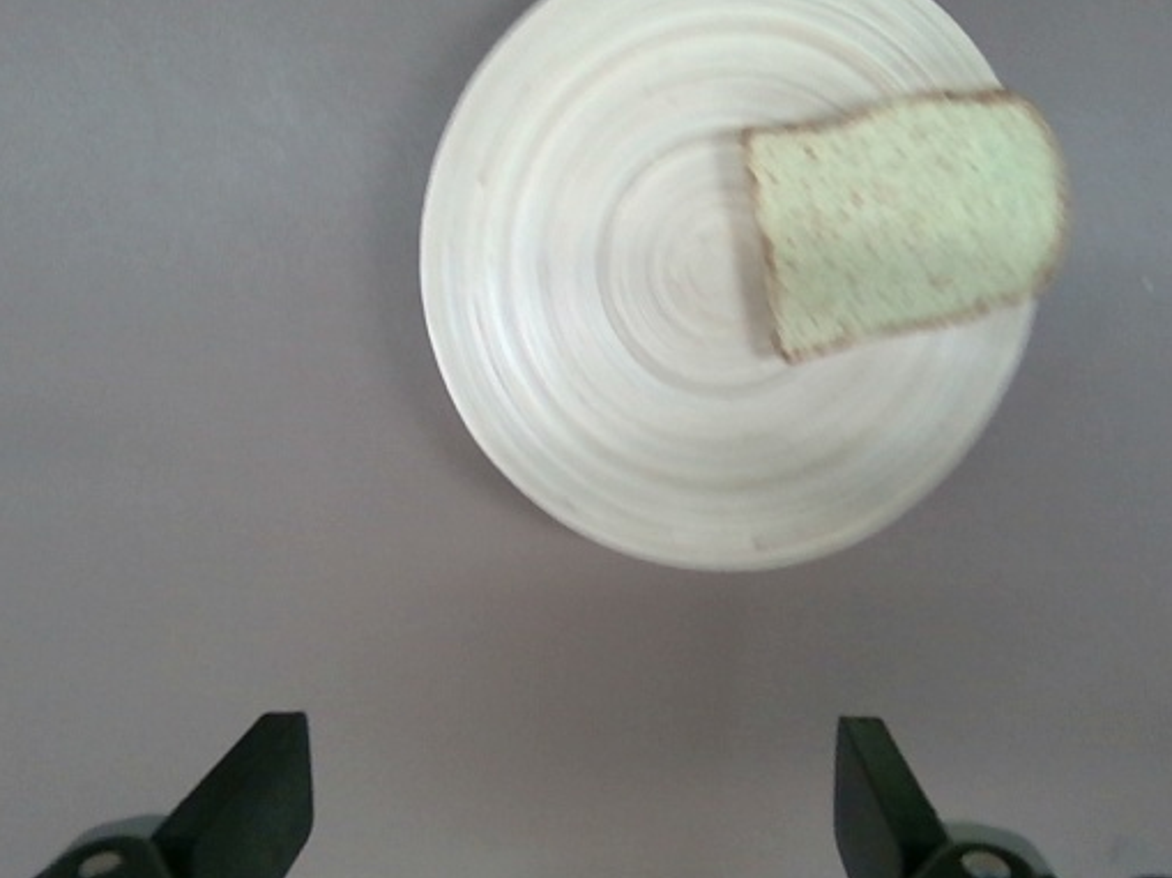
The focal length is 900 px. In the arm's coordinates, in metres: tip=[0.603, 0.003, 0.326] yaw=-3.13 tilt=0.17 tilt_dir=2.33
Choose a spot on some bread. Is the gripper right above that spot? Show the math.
Bread: pixel (910, 213)
Going straight down, the gripper lands at: (542, 435)
Gap right in the picture ≈ 0.180 m
Gap up in the picture ≈ 0.107 m
Picture right, in the arm's axes = (cos(yaw), sin(yaw)) = (cos(-3.13), sin(-3.13)) = (-1.000, -0.012)
Picture up, in the arm's axes = (-sin(yaw), cos(yaw)) = (0.012, -1.000)
Move = gap right × picture right + gap up × picture up = 0.180 × (-1.000, -0.012) + 0.107 × (0.012, -1.000) = (-0.179, -0.109) m
Goal = tip + move = (0.603, 0.003) + (-0.179, -0.109) = (0.424, -0.106) m
Distance to move = √((-0.179)² + (-0.109)²) = 0.210 m
Lined up (within 0.02 m)? 0.210 ≥ 0.02, so no
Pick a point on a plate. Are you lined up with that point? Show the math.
Plate: pixel (592, 266)
Going straight down, the gripper lands at: (542, 435)
Gap right in the picture ≈ 0.029 m
Gap up in the picture ≈ 0.084 m
Picture right, in the arm's axes = (cos(yaw), sin(yaw)) = (cos(-3.13), sin(-3.13)) = (-1.000, -0.012)
Picture up, in the arm's axes = (-sin(yaw), cos(yaw)) = (0.012, -1.000)
Move = gap right × picture right + gap up × picture up = 0.029 × (-1.000, -0.012) + 0.084 × (0.012, -1.000) = (-0.028, -0.084) m
Goal = tip + move = (0.603, 0.003) + (-0.028, -0.084) = (0.575, -0.081) m
Distance to move = √((-0.028)² + (-0.084)²) = 0.089 m
Lined up (within 0.02 m)? 0.089 ≥ 0.02, so no
